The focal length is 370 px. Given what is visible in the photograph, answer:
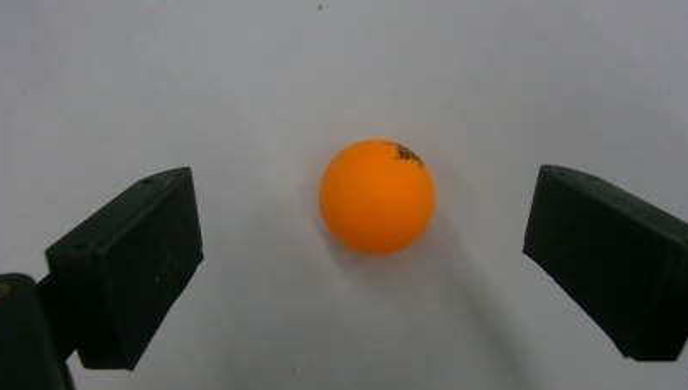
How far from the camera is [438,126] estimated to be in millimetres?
157

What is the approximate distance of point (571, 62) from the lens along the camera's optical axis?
0.16m

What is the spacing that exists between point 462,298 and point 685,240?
0.09m

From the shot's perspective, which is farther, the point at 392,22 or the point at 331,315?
the point at 392,22

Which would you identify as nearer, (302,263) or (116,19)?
(302,263)

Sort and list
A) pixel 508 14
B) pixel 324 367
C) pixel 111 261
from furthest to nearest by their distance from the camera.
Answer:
pixel 508 14, pixel 324 367, pixel 111 261

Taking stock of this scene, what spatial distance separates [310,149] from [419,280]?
70 mm

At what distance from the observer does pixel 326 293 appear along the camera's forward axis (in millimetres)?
146

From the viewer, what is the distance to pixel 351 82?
163 mm

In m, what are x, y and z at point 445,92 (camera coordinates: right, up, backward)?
(0.044, 0.044, -0.160)

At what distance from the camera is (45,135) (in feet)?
0.54

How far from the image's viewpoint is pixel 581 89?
0.16 metres

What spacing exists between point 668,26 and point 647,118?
4.4cm

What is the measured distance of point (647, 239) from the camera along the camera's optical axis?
66 mm

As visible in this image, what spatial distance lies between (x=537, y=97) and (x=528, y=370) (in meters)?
0.11

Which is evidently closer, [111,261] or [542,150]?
[111,261]

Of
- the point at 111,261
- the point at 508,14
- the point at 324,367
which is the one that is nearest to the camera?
the point at 111,261

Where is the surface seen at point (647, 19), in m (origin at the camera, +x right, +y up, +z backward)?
(0.132, 0.076, -0.161)

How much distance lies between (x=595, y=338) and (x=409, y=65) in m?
0.13

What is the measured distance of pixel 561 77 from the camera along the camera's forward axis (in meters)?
0.16

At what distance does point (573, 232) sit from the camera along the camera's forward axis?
0.271 ft

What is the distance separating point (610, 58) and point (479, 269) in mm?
108

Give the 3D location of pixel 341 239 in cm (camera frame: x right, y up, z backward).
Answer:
(-0.1, -1.5, -12.9)
